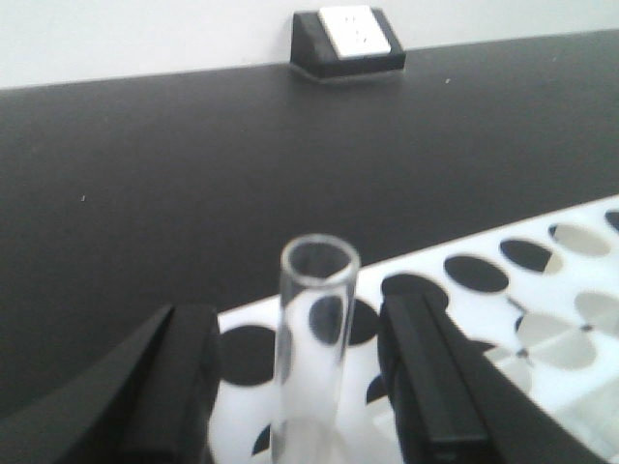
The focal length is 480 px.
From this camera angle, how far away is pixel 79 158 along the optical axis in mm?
428

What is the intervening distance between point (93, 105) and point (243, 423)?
0.489 meters

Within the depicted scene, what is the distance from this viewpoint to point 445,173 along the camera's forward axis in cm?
44.0

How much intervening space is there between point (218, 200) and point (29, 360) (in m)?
0.176

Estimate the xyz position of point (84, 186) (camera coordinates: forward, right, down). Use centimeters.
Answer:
(39.0, -17.5, -2.1)

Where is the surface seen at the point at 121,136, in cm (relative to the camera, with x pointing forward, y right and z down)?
(46.9, -17.4, -7.4)

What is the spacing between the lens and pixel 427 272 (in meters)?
0.176

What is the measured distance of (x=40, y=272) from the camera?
301mm

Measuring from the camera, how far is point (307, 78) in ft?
2.121

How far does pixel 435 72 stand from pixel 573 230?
21.27 inches

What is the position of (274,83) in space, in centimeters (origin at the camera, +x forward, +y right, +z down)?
(62.4, -3.3, -16.8)

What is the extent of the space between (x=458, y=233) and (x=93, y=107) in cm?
40.3

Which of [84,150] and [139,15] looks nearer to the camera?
[84,150]

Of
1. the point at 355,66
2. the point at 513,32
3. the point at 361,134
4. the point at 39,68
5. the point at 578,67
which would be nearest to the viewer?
the point at 361,134

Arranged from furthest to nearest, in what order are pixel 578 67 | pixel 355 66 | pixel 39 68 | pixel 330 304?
pixel 578 67
pixel 355 66
pixel 39 68
pixel 330 304

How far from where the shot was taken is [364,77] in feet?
2.177

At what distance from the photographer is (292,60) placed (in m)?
0.696

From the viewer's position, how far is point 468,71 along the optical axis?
71.0 cm

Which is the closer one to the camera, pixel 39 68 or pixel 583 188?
pixel 583 188

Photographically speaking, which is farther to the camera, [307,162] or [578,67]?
[578,67]

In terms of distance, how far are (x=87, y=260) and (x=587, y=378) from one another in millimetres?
281

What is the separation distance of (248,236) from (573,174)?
31.6 cm

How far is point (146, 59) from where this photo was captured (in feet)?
2.006
